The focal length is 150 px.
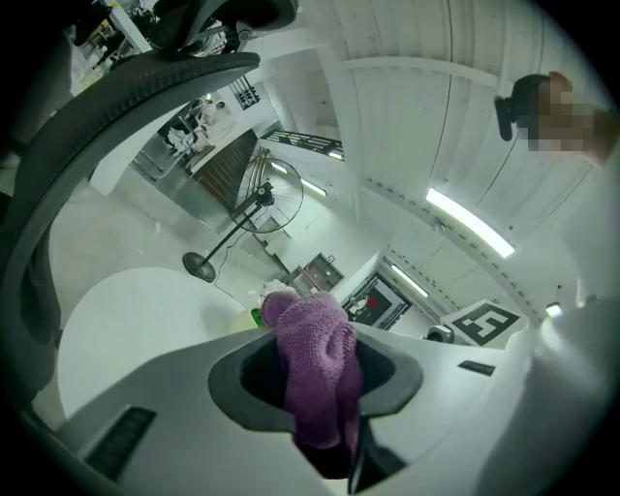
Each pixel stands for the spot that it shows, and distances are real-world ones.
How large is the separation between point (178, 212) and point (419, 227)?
3564 mm

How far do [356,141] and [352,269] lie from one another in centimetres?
252.2

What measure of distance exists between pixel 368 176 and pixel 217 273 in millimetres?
2936

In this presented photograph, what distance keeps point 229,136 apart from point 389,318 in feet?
22.33

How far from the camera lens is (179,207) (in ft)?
3.91

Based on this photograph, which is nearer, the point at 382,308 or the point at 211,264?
the point at 211,264

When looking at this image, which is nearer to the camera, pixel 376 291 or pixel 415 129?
pixel 415 129

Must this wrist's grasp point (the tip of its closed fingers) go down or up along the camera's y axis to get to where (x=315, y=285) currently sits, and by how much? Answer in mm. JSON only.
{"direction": "down", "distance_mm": 705}

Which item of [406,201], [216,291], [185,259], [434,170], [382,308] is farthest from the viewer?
[382,308]

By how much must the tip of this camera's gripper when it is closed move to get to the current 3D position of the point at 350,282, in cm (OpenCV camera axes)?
(89.3, 72.3, 326.2)

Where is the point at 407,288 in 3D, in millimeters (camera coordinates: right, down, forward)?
(2952, 1197, 4018)

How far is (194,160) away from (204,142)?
41.2 centimetres

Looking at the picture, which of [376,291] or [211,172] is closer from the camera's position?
[211,172]

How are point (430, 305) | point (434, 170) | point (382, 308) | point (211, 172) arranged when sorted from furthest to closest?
point (382, 308) > point (430, 305) > point (211, 172) > point (434, 170)

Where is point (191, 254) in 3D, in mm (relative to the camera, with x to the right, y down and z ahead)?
(-1279, 49, 1299)

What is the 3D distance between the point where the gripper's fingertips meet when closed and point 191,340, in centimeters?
26.3

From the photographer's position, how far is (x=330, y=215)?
3.92m

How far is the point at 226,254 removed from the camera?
1.92 meters

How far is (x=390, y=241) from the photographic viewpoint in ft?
11.24

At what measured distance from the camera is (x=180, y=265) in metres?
1.09

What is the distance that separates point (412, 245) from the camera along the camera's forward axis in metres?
2.87

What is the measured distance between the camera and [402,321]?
4.07 m

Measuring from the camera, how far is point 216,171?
2.93 m

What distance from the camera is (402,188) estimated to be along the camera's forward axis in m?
2.08

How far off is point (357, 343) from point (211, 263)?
1.96 metres

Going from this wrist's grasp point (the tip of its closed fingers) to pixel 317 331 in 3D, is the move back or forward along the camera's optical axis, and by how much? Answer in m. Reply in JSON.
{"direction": "back", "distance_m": 0.036}

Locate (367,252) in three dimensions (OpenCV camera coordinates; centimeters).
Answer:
(129.4, 6.2, 330.0)
